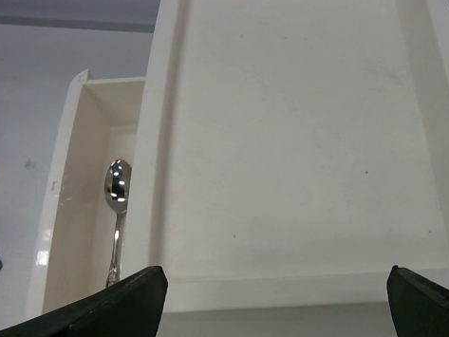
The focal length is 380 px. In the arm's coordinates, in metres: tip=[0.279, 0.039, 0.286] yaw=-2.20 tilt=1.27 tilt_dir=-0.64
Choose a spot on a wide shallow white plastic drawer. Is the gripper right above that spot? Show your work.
Wide shallow white plastic drawer: at (313, 155)
Going straight down, the gripper lands at: (272, 292)
Gap right in the picture ≈ 0.025 m
Gap up in the picture ≈ 0.088 m
Picture right, in the arm's axes = (cos(yaw), sin(yaw)) = (cos(-2.20), sin(-2.20)) = (-0.589, -0.808)
Picture up, in the arm's axes = (-sin(yaw), cos(yaw)) = (0.808, -0.589)
Move = gap right × picture right + gap up × picture up = 0.025 × (-0.589, -0.808) + 0.088 × (0.808, -0.589) = (0.056, -0.072) m
New position = tip + move = (0.279, 0.039) + (0.056, -0.072) = (0.335, -0.033) m
Length of the move = √(0.056² + (-0.072)²) = 0.091 m
Lined up (within 0.02 m)? 0.091 ≥ 0.02, so no
